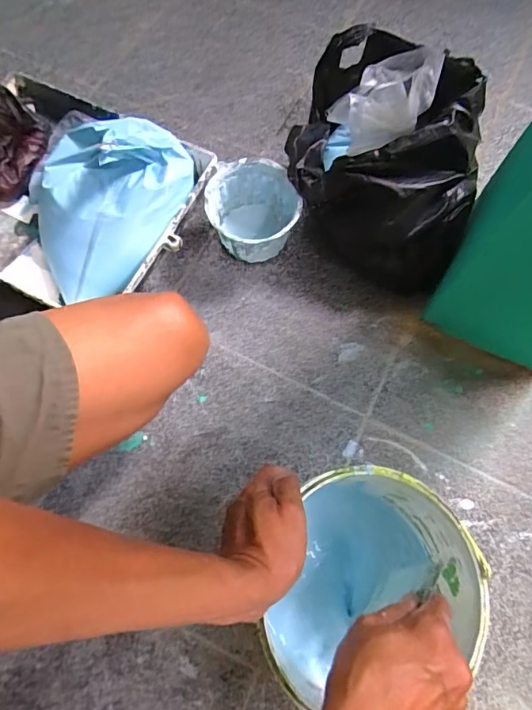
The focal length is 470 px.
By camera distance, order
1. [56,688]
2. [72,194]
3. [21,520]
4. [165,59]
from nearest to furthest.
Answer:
[21,520], [56,688], [72,194], [165,59]

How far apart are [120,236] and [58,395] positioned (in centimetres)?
28.4

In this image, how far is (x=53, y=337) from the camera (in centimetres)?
38.3

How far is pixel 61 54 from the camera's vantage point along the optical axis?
0.81 m

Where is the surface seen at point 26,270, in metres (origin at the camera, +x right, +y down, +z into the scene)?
(-0.320, -0.113, 0.626)

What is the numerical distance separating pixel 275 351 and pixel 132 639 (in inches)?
14.36

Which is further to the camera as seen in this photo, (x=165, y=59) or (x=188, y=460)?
(x=165, y=59)

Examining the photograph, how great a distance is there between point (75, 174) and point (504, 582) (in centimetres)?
72.2

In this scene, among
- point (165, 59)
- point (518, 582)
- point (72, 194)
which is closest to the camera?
point (518, 582)

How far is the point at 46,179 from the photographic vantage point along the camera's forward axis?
0.61 meters

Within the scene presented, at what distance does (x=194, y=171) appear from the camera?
646 mm

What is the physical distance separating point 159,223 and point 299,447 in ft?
1.09

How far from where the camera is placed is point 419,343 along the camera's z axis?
63.4cm

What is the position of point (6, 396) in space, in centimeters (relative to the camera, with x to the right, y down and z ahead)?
(-19.5, 3.1, 35.2)

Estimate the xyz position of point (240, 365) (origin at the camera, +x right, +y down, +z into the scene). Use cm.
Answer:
(-3.4, 1.4, 61.1)

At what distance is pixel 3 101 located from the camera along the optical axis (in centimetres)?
62.1

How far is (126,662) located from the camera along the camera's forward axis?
19.30 inches

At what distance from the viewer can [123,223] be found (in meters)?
0.59

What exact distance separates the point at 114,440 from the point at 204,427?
16.2 centimetres

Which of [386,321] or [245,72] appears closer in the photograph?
[386,321]

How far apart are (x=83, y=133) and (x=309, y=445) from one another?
0.50 meters

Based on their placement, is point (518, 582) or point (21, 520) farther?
point (518, 582)

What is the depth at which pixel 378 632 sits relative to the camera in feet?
0.94
